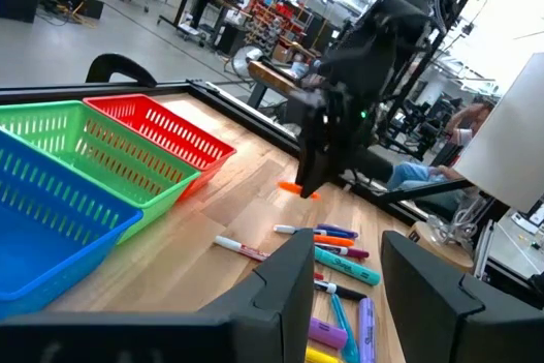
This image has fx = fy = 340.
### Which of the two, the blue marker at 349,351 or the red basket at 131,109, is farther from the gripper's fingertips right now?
The red basket.

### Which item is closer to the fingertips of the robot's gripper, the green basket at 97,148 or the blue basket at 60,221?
The blue basket.

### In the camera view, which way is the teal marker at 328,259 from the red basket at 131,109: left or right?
Right.

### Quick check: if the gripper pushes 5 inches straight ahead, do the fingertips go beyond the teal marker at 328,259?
No.

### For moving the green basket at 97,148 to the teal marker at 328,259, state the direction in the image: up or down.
Down.

